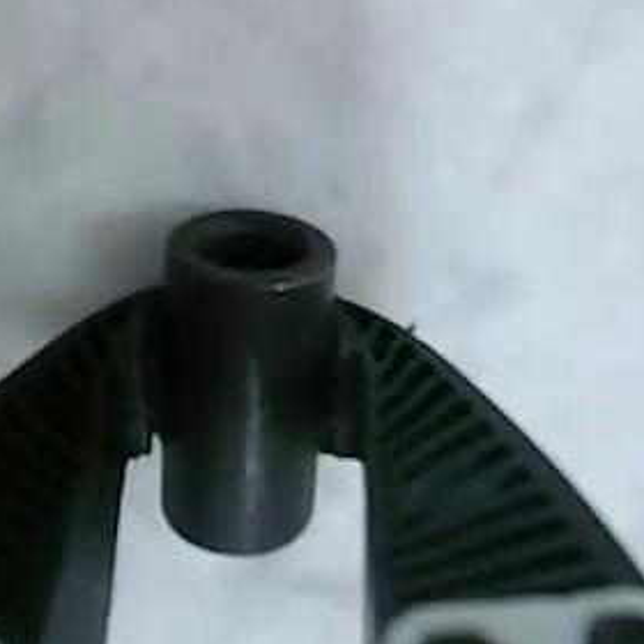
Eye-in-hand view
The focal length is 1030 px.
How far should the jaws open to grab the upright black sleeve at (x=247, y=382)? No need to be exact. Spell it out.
two centimetres
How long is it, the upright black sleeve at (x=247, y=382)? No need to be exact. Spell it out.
four centimetres
